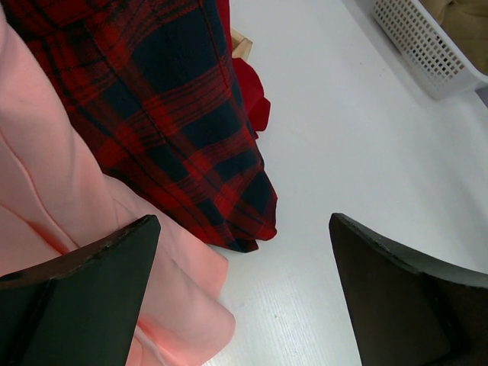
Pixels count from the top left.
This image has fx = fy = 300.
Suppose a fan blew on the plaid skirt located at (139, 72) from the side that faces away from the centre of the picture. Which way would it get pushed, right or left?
Right.

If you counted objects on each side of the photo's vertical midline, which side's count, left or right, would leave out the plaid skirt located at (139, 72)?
Right.

